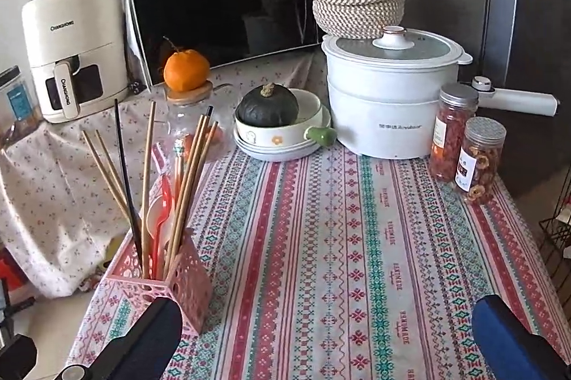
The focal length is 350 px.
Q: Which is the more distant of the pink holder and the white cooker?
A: The white cooker.
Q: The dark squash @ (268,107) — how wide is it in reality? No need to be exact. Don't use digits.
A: Ten centimetres.
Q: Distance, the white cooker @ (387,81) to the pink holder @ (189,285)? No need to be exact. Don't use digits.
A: Thirty-seven centimetres.
